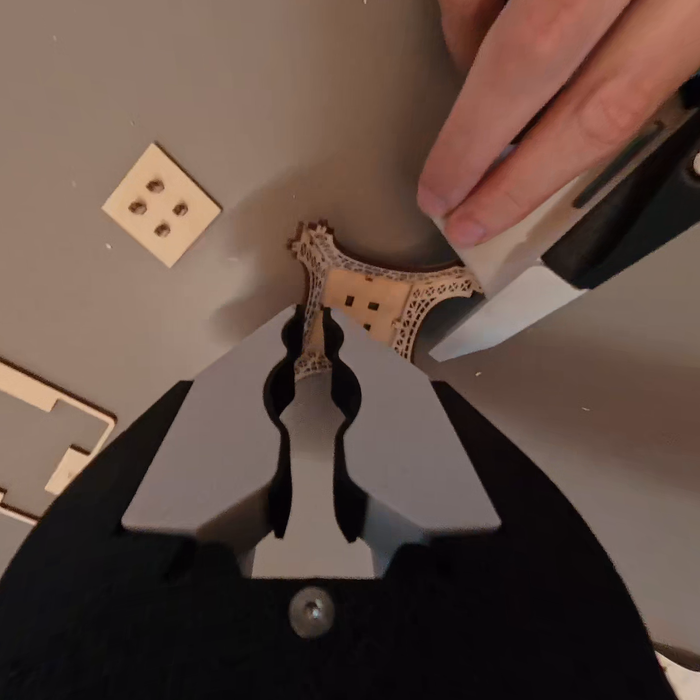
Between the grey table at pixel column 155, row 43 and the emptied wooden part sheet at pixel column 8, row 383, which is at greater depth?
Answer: The emptied wooden part sheet.
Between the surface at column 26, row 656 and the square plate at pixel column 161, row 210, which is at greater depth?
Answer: The square plate at pixel column 161, row 210.
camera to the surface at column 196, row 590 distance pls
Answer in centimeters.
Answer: 5.0 centimeters.
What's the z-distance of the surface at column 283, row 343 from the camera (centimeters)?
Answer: 11.2 centimeters.
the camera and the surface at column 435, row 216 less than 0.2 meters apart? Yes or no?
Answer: Yes.
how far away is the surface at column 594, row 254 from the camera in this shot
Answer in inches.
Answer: 4.0 inches.
